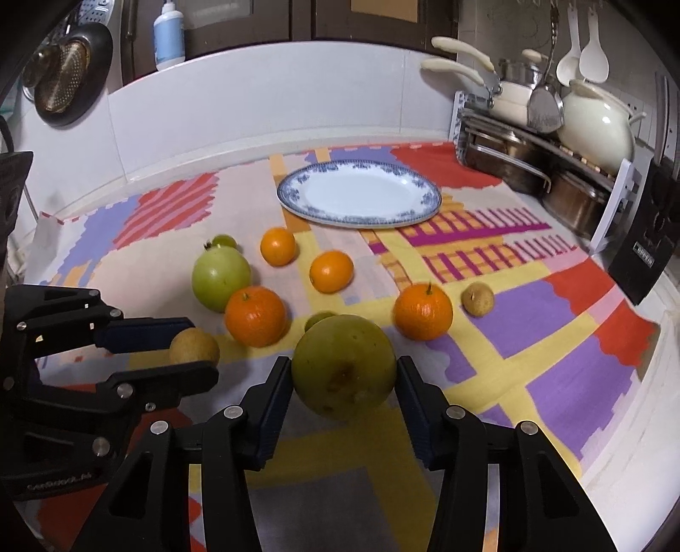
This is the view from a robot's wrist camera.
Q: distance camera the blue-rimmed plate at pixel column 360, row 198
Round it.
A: Maybe 32 centimetres.
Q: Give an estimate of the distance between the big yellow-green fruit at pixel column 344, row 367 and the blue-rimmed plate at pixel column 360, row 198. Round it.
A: The distance is about 28 centimetres.
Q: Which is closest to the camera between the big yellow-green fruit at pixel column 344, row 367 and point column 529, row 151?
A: The big yellow-green fruit at pixel column 344, row 367 is closest.
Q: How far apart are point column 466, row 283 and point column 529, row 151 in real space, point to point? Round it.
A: Roughly 36 centimetres.
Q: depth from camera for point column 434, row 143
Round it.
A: Point column 434, row 143 sits about 49 centimetres away.
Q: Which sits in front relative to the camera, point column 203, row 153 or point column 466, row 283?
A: Should be point column 466, row 283.
